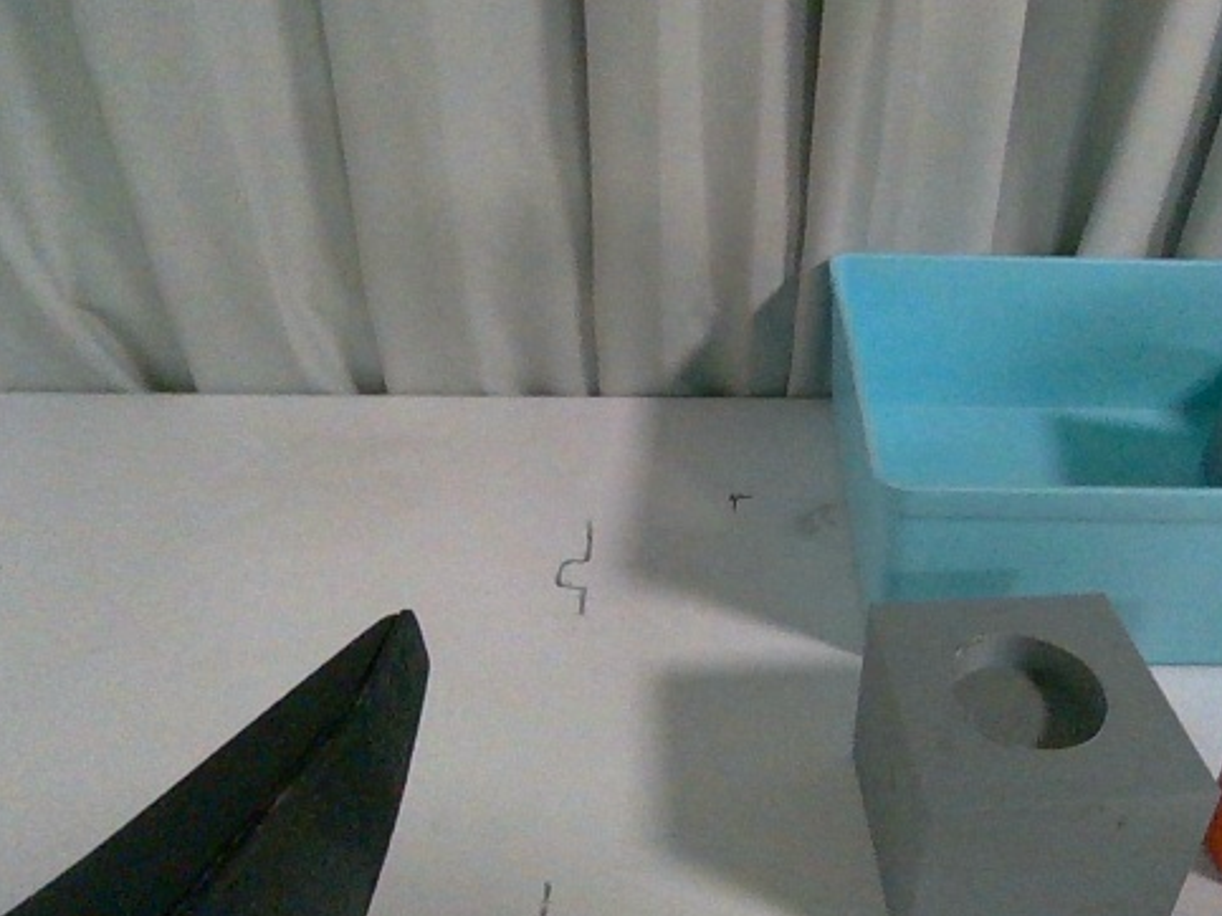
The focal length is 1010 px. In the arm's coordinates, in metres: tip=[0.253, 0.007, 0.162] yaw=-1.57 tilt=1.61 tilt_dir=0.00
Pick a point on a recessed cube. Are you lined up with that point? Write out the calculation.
Recessed cube: at (1015, 805)
Going straight down, the gripper lands: below the picture
Offset right in the picture ≈ 0.083 m
Offset up in the picture ≈ 0.124 m
Picture right, in the arm's axes = (cos(yaw), sin(yaw)) = (cos(-1.57), sin(-1.57)) = (0.001, -1.000)
Picture up, in the arm's axes = (-sin(yaw), cos(yaw)) = (1.000, 0.001)
Move = offset right * picture right + offset up * picture up = 0.083 * (0.001, -1.000) + 0.124 * (1.000, 0.001) = (0.124, -0.083) m
Goal = tip + move = (0.253, 0.007) + (0.124, -0.083) = (0.377, -0.076) m
Length of the move = sqrt(0.124^2 + (-0.083)^2) = 0.149 m
Lined up (within 0.02 m)? 0.149 >= 0.02, so no
